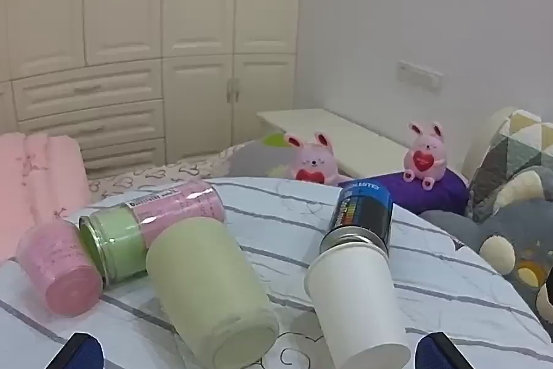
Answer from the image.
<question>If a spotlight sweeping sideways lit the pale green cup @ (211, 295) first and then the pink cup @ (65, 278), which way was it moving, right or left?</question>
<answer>Left</answer>
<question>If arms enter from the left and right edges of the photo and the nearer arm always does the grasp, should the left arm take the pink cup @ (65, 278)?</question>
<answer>Yes</answer>
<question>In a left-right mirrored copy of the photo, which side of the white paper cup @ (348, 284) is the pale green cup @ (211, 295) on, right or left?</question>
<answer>Right</answer>
